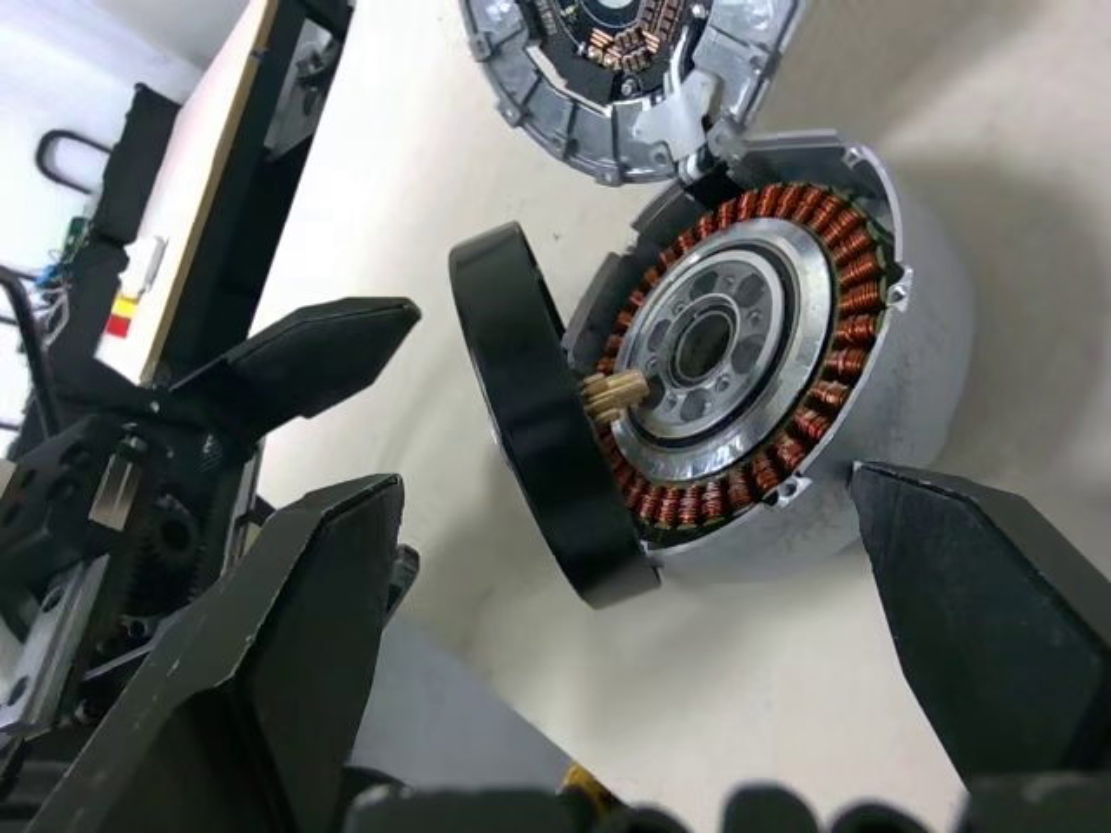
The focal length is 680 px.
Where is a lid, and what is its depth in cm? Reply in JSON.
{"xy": [511, 321], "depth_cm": 11.9}
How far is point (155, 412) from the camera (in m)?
0.173
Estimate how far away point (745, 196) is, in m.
0.144
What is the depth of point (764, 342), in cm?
12.6
